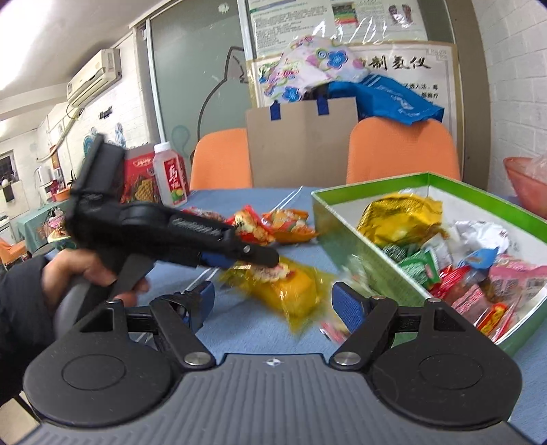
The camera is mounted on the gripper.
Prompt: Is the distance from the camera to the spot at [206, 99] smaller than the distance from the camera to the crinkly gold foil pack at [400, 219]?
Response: no

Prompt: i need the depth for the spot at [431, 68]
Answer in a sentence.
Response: From where the picture was taken, the spot at [431, 68] is about 73.1 centimeters away.

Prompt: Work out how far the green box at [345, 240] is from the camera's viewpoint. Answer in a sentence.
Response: The z-distance from the camera to the green box at [345, 240] is 23.2 centimeters.

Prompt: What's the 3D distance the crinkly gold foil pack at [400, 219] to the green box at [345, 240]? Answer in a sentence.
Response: Between the crinkly gold foil pack at [400, 219] and the green box at [345, 240], the distance is 5.7 centimeters.

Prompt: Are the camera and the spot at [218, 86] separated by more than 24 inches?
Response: yes

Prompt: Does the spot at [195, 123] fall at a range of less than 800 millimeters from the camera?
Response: no

